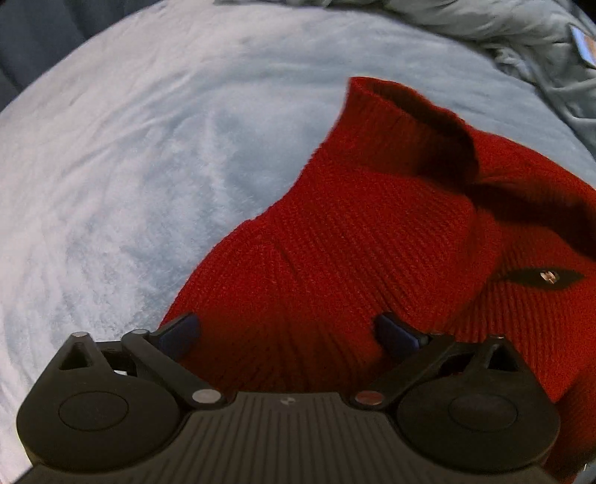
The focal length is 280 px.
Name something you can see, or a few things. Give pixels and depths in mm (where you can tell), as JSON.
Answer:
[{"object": "red knit sweater", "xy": [372, 231], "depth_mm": 148}, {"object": "phone", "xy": [583, 44]}, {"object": "pale blue bed cover", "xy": [148, 148], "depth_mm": 224}]

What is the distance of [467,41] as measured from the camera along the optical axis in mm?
311

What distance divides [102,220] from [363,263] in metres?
0.205

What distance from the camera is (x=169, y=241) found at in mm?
180

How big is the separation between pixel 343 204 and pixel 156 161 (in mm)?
167

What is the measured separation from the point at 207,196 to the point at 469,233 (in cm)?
17.8

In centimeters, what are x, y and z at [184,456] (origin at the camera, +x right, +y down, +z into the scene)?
(-2.0, 4.0, 3.9)

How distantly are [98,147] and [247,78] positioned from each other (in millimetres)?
181

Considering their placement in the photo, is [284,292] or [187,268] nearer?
[284,292]

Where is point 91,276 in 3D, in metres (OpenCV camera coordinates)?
(-0.154, 0.022, 0.173)

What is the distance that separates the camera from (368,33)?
305mm

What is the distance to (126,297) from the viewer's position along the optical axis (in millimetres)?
165

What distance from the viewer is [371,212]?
15.4cm

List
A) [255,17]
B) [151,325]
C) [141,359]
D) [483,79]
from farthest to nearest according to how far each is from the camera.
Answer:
[255,17] > [483,79] > [151,325] > [141,359]

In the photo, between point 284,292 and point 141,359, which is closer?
point 141,359

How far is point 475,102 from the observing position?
23.1 centimetres

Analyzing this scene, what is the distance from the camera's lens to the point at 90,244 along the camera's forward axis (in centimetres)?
18.5

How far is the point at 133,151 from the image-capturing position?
225 millimetres
